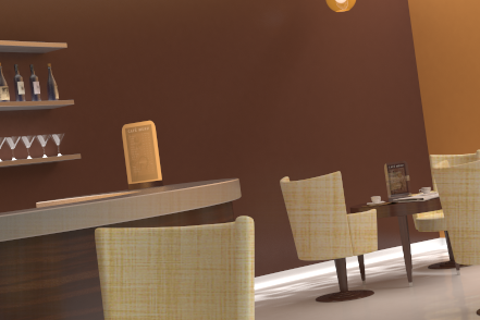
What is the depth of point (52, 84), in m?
7.44
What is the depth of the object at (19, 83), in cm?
720.3
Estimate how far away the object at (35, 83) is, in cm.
733.8
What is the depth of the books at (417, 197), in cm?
804.5
